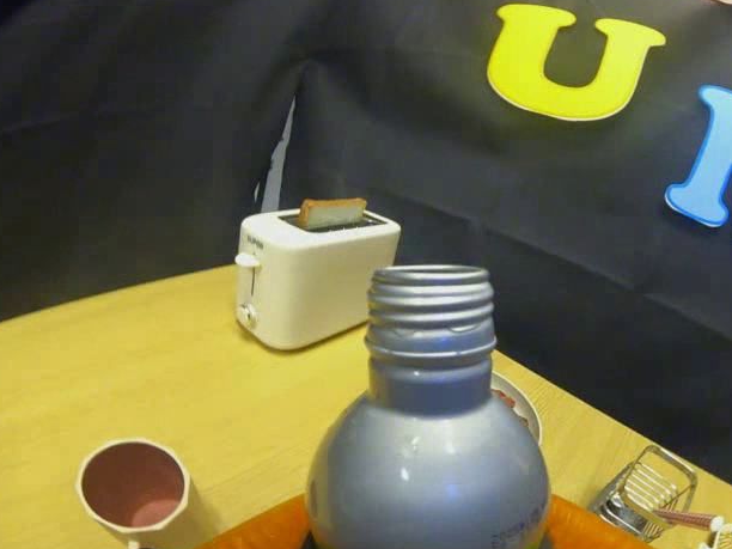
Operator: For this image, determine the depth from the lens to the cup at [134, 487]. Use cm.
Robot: Its depth is about 23.1 cm.
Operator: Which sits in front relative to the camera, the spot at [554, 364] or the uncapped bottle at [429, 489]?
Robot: That would be the uncapped bottle at [429, 489].
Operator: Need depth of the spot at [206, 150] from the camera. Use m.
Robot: It's roughly 0.893 m from the lens.
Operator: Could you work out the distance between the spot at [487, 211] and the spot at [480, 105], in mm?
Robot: Somewhere around 245 mm.
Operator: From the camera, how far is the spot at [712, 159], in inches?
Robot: It's 16.2 in away.
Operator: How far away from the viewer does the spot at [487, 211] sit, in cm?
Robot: It's roughly 69.3 cm from the lens.
